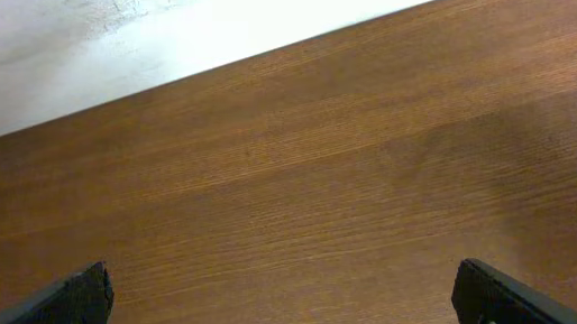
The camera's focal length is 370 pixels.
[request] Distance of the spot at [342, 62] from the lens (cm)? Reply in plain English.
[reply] Measured from the camera, the spot at [342, 62] is 42.1cm away.
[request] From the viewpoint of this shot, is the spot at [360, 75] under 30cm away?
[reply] No.
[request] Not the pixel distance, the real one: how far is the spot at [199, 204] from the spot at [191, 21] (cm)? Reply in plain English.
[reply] distance from the spot at [199, 204] to the spot at [191, 21] is roughly 19.9cm
